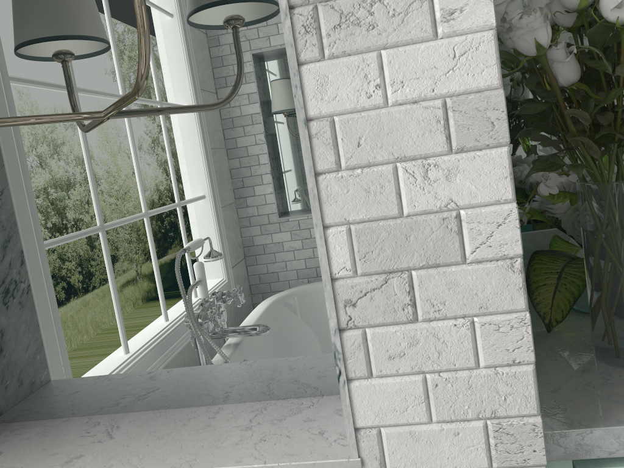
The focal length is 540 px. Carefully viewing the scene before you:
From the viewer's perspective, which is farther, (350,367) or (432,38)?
(350,367)

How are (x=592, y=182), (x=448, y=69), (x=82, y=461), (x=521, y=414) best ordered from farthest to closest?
1. (x=592, y=182)
2. (x=82, y=461)
3. (x=521, y=414)
4. (x=448, y=69)

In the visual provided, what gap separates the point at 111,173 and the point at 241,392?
43 cm

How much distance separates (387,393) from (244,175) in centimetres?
40

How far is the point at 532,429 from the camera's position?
26.2 inches

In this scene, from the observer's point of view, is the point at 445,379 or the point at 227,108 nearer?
the point at 445,379

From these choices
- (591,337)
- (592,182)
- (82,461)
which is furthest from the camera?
(591,337)

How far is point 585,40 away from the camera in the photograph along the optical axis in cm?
100

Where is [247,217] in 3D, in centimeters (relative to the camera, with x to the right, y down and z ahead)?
(-10, 1, 87)

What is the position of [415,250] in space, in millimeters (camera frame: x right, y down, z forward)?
(126, 48, 658)

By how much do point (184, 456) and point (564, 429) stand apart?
20.8 inches

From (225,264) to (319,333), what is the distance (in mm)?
190

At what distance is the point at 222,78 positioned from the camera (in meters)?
0.85

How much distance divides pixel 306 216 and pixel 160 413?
426mm

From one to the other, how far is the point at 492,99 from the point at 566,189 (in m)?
0.59

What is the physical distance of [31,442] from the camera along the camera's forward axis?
2.93ft

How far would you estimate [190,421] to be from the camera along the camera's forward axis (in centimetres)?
88

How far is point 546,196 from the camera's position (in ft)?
3.50

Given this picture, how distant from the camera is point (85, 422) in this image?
0.94 meters

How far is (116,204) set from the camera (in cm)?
90

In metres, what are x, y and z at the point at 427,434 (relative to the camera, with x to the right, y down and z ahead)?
(0.15, 0.28, 0.69)

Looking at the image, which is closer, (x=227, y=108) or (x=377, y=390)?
(x=377, y=390)

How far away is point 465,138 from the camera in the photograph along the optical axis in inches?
24.9
